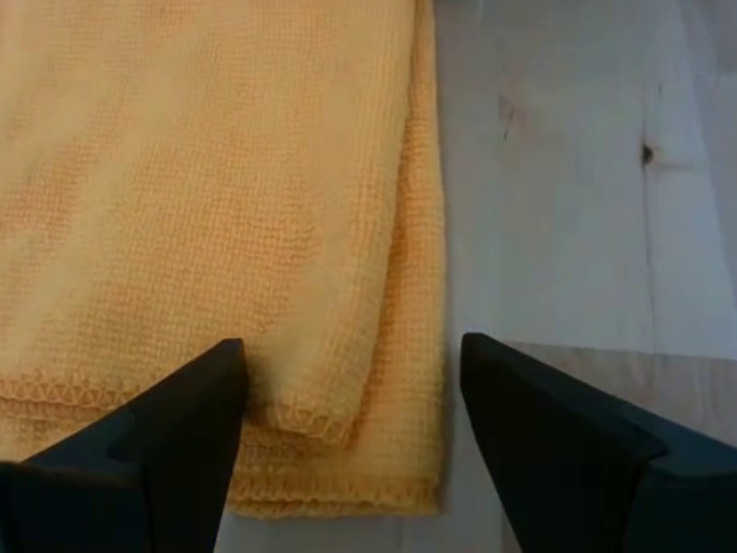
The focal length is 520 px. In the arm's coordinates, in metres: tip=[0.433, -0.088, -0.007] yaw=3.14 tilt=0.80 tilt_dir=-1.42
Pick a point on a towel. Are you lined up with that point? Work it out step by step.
Towel: pixel (112, 159)
Spot straight below the gripper: (349, 360)
Offset right in the image ≈ -0.056 m
Offset up in the image ≈ 0.051 m
Image right, in the arm's axes = (cos(yaw), sin(yaw)) = (cos(3.14), sin(3.14)) = (-1.000, 0.002)
Image up, in the arm's axes = (-sin(yaw), cos(yaw)) = (-0.002, -1.000)
Move = offset right * image right + offset up * image up = -0.056 * (-1.000, 0.002) + 0.051 * (-0.002, -1.000) = (0.056, -0.051) m
Goal = tip + move = (0.433, -0.088) + (0.056, -0.051) = (0.489, -0.139) m
Length of the move = sqrt(0.056^2 + (-0.051)^2) = 0.076 m
Lined up (within 0.02 m)? 0.076 >= 0.02, so no
